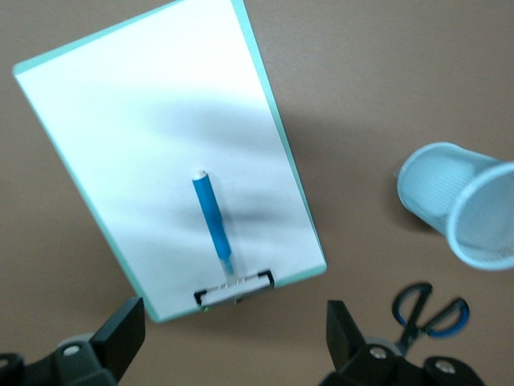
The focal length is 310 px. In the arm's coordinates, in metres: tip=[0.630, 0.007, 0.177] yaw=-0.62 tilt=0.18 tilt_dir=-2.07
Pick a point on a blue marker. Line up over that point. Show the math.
Blue marker: pixel (210, 215)
Going straight down, the gripper lands at: (243, 201)
Error right in the picture ~ -0.033 m
Error up in the picture ~ -0.012 m
Picture right, in the arm's axes = (cos(yaw), sin(yaw)) = (cos(-0.62), sin(-0.62)) = (0.814, -0.581)
Picture up, in the arm's axes = (-sin(yaw), cos(yaw)) = (0.581, 0.814)
Move = error right * picture right + error up * picture up = -0.033 * (0.814, -0.581) + (-0.012) * (0.581, 0.814) = (-0.034, 0.009) m
Target = tip + move = (0.630, 0.007) + (-0.034, 0.009) = (0.596, 0.016) m
Length of the move = sqrt((-0.034)**2 + 0.009**2) = 0.035 m
Already lined up (within 0.02 m)? 0.035 >= 0.02, so no
